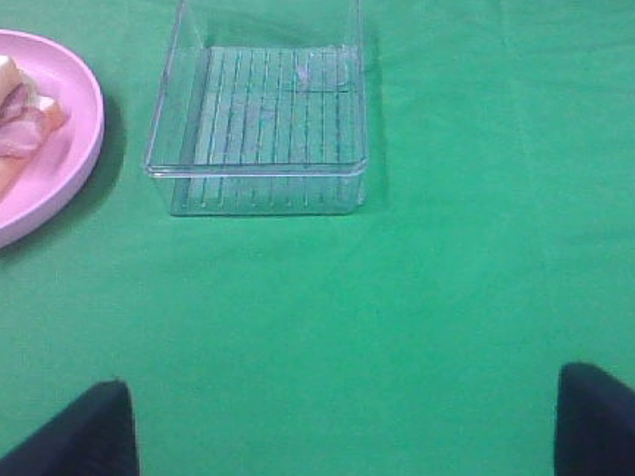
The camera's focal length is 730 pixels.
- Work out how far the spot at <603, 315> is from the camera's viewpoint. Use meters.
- 0.406 meters.
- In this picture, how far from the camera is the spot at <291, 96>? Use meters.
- 0.529 meters.
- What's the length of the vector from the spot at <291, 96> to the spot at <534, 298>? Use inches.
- 9.0 inches.
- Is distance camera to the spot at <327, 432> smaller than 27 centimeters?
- No.
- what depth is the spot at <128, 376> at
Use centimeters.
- 39.1 centimeters.
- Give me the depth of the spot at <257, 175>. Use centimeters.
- 42.7 centimeters.
